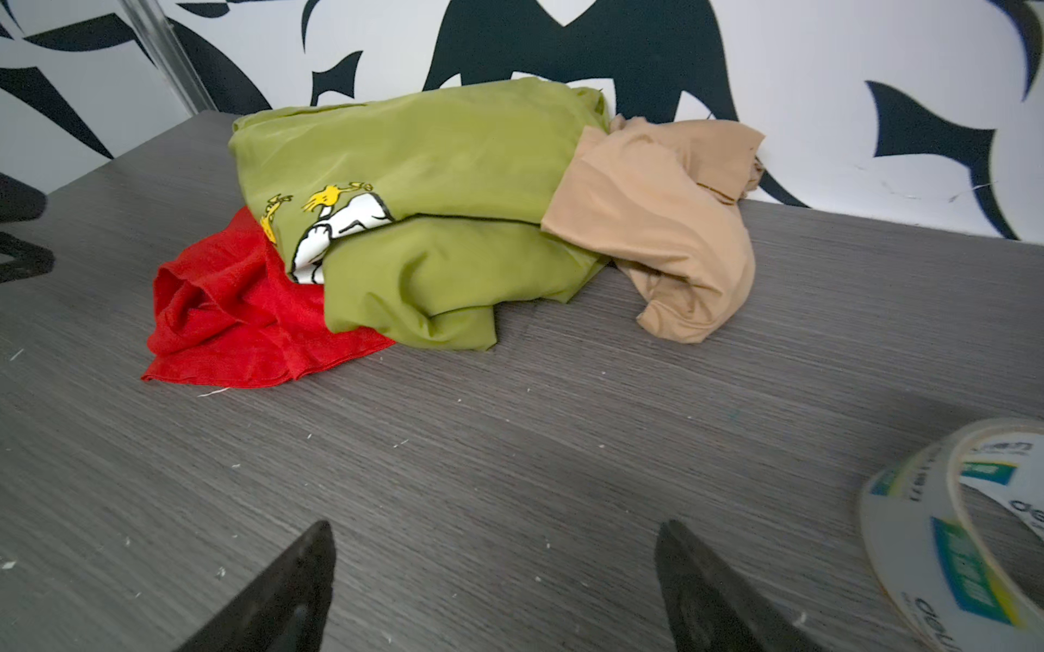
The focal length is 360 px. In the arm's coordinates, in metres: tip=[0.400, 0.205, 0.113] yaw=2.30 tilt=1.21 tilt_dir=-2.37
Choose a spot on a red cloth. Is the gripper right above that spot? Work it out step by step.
Red cloth: pixel (241, 327)
Going straight down, the gripper lands at: (517, 599)
Error right in the image ≈ -0.202 m
Error up in the image ≈ 0.161 m
Image right, in the arm's axes = (cos(yaw), sin(yaw)) = (cos(2.30), sin(2.30)) = (-0.666, 0.746)
Image up, in the arm's axes = (-sin(yaw), cos(yaw)) = (-0.746, -0.666)
Move = error right · image right + error up · image up = -0.202 · (-0.666, 0.746) + 0.161 · (-0.746, -0.666) = (0.014, -0.258) m
Target = tip + move = (0.400, 0.205) + (0.014, -0.258) = (0.414, -0.053) m
Distance to move = √(0.014² + (-0.258)²) = 0.258 m
Lined up (within 0.02 m)? 0.258 ≥ 0.02, so no
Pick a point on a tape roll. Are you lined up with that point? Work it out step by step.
Tape roll: pixel (915, 517)
Going straight down, the gripper lands at: (517, 599)
Error right in the image ≈ 0.166 m
Error up in the image ≈ 0.019 m
Image right, in the arm's axes = (cos(yaw), sin(yaw)) = (cos(2.30), sin(2.30)) = (-0.666, 0.746)
Image up, in the arm's axes = (-sin(yaw), cos(yaw)) = (-0.746, -0.666)
Move = error right · image right + error up · image up = 0.166 · (-0.666, 0.746) + 0.019 · (-0.746, -0.666) = (-0.125, 0.111) m
Target = tip + move = (0.400, 0.205) + (-0.125, 0.111) = (0.275, 0.316) m
Distance to move = √((-0.125)² + 0.111²) = 0.167 m
Lined up (within 0.02 m)? 0.167 ≥ 0.02, so no
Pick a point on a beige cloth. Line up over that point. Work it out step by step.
Beige cloth: pixel (654, 184)
Going straight down, the gripper lands at: (517, 599)
Error right in the image ≈ 0.105 m
Error up in the image ≈ 0.206 m
Image right, in the arm's axes = (cos(yaw), sin(yaw)) = (cos(2.30), sin(2.30)) = (-0.666, 0.746)
Image up, in the arm's axes = (-sin(yaw), cos(yaw)) = (-0.746, -0.666)
Move = error right · image right + error up · image up = 0.105 · (-0.666, 0.746) + 0.206 · (-0.746, -0.666) = (-0.224, -0.059) m
Target = tip + move = (0.400, 0.205) + (-0.224, -0.059) = (0.176, 0.146) m
Distance to move = √((-0.224)² + (-0.059)²) = 0.232 m
Lined up already (within 0.02 m)? 0.232 ≥ 0.02, so no
